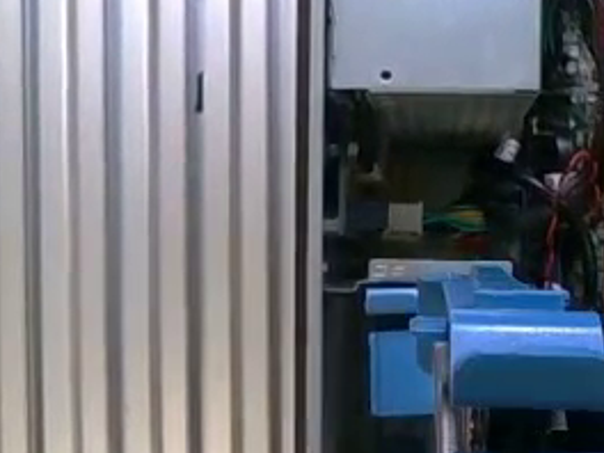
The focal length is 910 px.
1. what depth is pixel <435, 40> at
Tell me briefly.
Pixel <435, 40> appears at a camera distance of 0.27 m.
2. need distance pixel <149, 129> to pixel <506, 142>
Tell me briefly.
The distance of pixel <149, 129> from pixel <506, 142> is about 0.17 m.
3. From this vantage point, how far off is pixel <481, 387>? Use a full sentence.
The distance between the camera and pixel <481, 387> comes out to 0.10 m.
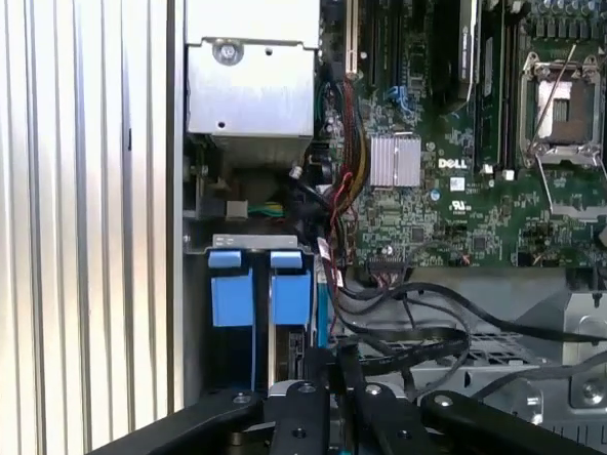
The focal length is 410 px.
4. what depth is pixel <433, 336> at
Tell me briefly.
Pixel <433, 336> appears at a camera distance of 0.36 m.
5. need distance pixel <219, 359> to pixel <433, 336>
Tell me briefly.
The distance of pixel <219, 359> from pixel <433, 336> is about 0.19 m.
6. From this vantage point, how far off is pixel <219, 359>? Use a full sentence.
The distance between the camera and pixel <219, 359> comes out to 0.30 m.
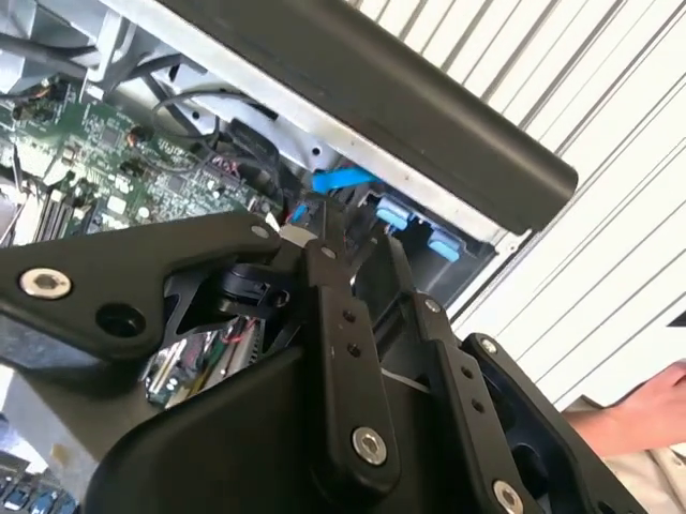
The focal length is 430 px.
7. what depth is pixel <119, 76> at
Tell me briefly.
Pixel <119, 76> appears at a camera distance of 0.20 m.
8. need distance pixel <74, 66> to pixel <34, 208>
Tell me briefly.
The distance of pixel <74, 66> from pixel <34, 208> is about 0.17 m.
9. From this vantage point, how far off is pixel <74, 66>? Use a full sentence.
The distance between the camera and pixel <74, 66> comes out to 0.25 m.
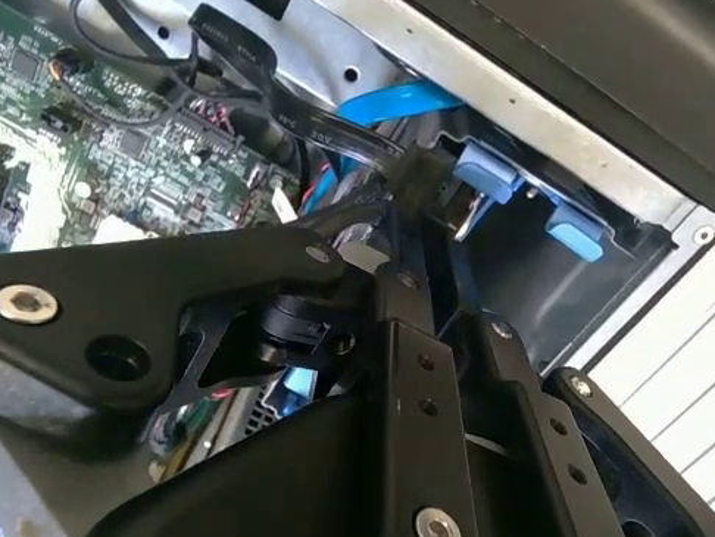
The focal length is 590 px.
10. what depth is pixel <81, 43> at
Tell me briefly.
Pixel <81, 43> appears at a camera distance of 0.30 m.
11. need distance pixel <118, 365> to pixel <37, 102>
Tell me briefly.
The distance of pixel <118, 365> from pixel <37, 102> is about 0.29 m.
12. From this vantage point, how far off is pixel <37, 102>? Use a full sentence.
The distance between the camera and pixel <37, 102> comes out to 0.31 m.
